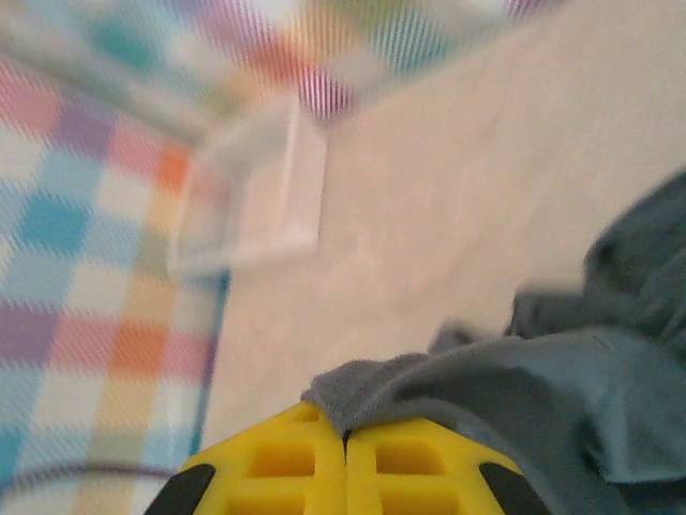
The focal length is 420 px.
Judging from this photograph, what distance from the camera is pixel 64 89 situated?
70.2cm

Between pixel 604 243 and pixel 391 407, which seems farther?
pixel 604 243

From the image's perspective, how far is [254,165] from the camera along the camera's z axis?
33.25 inches

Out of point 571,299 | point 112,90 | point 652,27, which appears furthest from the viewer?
point 112,90

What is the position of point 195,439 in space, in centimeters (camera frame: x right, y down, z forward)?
(-26.5, 33.5, 77.9)

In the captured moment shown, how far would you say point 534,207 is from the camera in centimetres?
42.0

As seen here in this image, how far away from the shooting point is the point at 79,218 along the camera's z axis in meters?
0.692

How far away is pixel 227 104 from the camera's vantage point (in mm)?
751

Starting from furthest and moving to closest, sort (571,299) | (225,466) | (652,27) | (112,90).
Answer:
(112,90) > (652,27) > (571,299) > (225,466)

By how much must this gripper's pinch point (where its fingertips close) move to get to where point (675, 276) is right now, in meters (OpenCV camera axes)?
(0.244, -0.023, 0.210)

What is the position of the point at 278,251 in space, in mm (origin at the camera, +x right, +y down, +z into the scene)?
(-93, -11, 654)

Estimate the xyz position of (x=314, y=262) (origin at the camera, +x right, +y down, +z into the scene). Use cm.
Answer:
(-3.5, 0.5, 64.0)

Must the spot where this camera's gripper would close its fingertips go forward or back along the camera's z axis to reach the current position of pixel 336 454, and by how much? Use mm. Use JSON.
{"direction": "back", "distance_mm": 27}

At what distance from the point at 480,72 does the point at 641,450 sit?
0.437 meters

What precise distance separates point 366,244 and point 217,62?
1.225 ft

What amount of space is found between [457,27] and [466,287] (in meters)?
0.342

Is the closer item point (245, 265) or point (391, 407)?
point (391, 407)

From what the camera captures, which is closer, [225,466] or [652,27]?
[225,466]

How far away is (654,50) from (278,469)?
487mm

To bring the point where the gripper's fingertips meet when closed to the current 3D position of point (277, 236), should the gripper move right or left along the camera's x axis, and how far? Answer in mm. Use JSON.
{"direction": "left", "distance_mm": 81}

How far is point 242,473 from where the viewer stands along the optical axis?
0.063 m

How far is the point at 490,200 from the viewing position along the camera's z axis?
45.9 cm

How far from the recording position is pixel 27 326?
619 millimetres

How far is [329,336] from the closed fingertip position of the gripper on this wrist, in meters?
0.485

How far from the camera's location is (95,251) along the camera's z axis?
70.2 cm

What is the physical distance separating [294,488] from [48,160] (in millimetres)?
788

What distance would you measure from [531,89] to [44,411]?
30.93 inches
